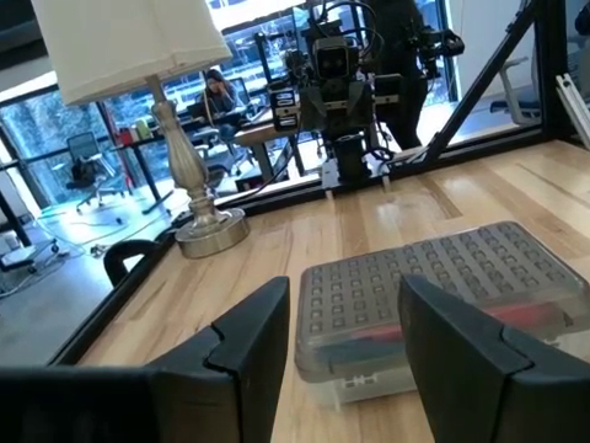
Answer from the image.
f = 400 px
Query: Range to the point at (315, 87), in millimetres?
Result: 540 millimetres
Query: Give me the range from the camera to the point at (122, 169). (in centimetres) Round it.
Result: 449 centimetres
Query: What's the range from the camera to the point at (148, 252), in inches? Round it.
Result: 28 inches
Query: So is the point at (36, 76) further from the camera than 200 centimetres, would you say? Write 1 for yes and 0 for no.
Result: 1
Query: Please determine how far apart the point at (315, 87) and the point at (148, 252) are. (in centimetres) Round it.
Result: 40 centimetres
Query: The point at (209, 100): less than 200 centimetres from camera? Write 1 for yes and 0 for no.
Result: 0
